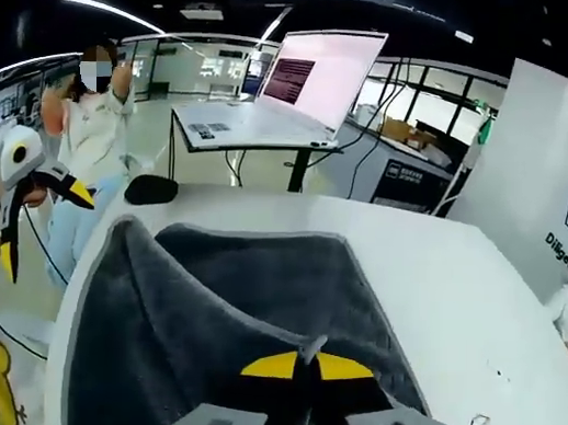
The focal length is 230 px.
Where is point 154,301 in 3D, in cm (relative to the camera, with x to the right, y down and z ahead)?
(-12.1, 7.6, 17.6)

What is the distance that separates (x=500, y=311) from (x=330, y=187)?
7.540 ft

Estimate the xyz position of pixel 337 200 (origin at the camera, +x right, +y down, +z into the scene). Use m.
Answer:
(0.121, -0.028, 0.521)

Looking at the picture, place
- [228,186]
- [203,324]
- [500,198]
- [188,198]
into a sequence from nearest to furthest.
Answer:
1. [203,324]
2. [188,198]
3. [228,186]
4. [500,198]

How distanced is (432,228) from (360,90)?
0.44m

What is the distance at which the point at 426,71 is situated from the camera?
128.04 inches

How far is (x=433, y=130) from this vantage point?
299.2cm

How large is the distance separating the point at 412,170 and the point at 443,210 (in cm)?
80.3

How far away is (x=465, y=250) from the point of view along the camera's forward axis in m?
0.51

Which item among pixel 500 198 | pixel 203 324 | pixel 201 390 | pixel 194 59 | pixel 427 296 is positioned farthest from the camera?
pixel 194 59

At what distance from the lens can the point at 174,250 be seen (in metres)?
0.25

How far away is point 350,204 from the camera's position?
526 mm

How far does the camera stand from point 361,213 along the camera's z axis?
50.4 cm

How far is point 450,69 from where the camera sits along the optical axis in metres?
2.70

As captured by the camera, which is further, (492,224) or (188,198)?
(492,224)

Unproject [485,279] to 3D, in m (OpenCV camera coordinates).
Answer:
(0.514, 0.156, 0.406)

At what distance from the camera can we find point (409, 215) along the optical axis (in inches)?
22.87

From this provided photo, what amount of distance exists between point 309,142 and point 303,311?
0.28 meters

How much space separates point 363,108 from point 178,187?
8.700ft

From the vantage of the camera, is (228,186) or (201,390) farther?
(228,186)

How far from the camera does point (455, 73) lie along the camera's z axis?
8.646 feet

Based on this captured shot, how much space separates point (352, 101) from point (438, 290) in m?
0.38

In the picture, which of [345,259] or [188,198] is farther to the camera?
[188,198]
